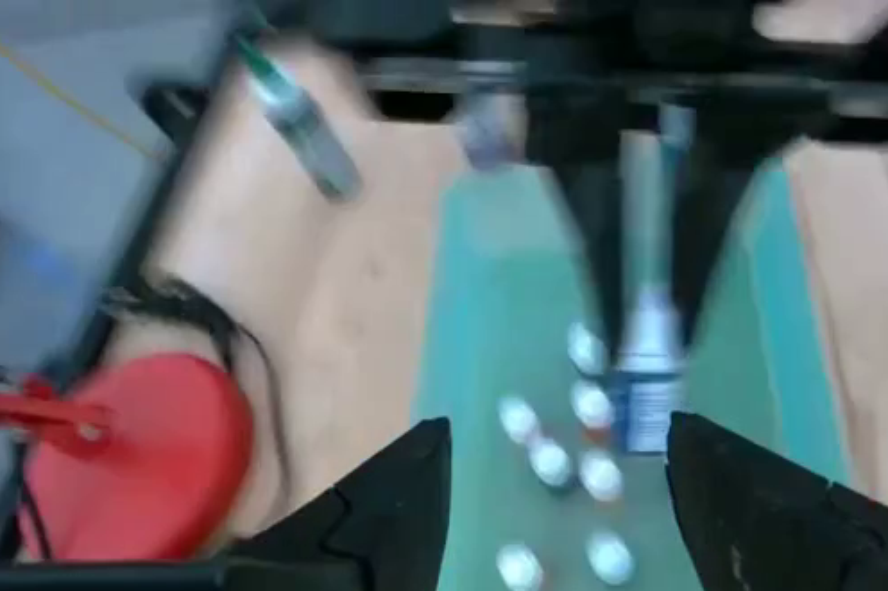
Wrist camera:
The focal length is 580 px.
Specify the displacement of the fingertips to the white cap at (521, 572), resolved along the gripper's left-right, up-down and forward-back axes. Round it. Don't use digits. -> zero centimetres left; fourteen centimetres down; eleven centimetres forward
